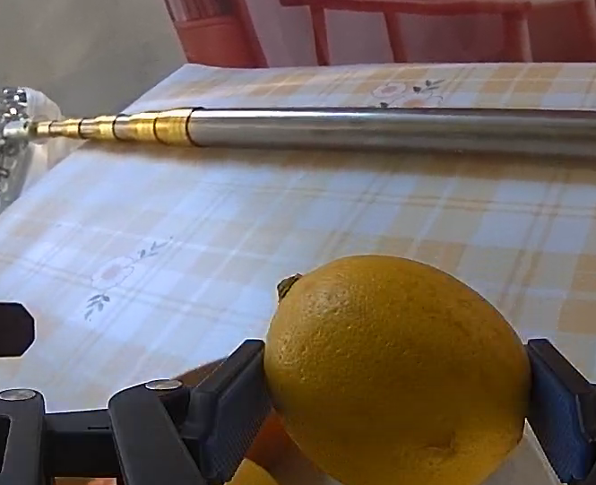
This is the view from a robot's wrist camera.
How far is the point at column 102, row 177 from where the picture was taken?
a: 529 mm
b: 265 mm
a

Which object has the greater depth, the point at column 120, row 454 or the point at column 347, row 145?
a: the point at column 347, row 145
b: the point at column 120, row 454
a

Which object has the greater depth, the point at column 44, row 73 or the point at column 583, row 397?
a: the point at column 44, row 73
b: the point at column 583, row 397
a

If you measured from the camera, would the point at column 4, row 253 or the point at column 254, row 276 be closer?
a: the point at column 4, row 253
b: the point at column 254, row 276
b

